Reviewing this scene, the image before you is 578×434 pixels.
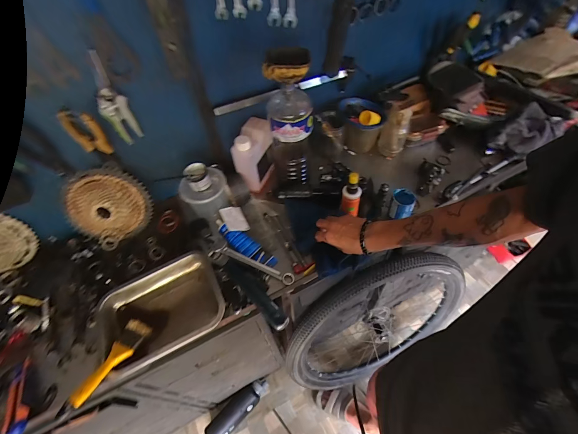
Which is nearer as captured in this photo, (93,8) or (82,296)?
(93,8)

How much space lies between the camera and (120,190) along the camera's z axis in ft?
2.186

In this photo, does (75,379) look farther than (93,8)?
Yes

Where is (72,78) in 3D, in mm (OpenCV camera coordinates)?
(-390, -248, 505)

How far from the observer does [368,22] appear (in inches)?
29.06

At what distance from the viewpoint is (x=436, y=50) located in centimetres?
95.2

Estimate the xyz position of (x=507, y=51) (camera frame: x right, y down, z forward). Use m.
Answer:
(0.821, -0.622, 1.050)

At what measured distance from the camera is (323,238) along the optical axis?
2.033 feet

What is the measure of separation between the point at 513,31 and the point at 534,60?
0.126m

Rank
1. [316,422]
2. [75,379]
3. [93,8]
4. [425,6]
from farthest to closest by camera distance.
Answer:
[316,422] > [425,6] > [75,379] > [93,8]

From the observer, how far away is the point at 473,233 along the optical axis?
1.481 ft

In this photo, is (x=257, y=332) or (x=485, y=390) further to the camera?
(x=257, y=332)

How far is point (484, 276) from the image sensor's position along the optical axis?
152.9cm

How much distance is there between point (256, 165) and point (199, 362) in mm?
557

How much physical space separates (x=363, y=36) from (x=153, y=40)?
0.574 meters

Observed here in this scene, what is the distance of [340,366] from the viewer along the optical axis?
4.124 feet

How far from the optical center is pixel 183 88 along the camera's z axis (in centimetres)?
59.3

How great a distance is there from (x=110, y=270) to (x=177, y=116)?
1.310 ft

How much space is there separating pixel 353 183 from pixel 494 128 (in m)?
0.537

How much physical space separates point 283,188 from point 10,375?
69.9 centimetres

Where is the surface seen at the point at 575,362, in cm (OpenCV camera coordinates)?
(18.4, 9.3, 18.0)

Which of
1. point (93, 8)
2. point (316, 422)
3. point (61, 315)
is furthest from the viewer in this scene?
point (316, 422)

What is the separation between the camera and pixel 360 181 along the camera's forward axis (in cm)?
76.8
